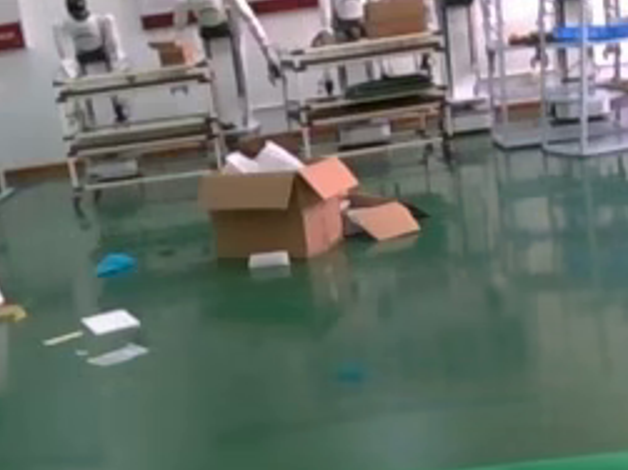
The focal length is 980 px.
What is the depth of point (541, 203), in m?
5.353
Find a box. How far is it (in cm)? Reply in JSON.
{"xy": [266, 211], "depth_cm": 433.1}
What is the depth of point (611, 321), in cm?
352.6
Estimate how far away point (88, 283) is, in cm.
470.5
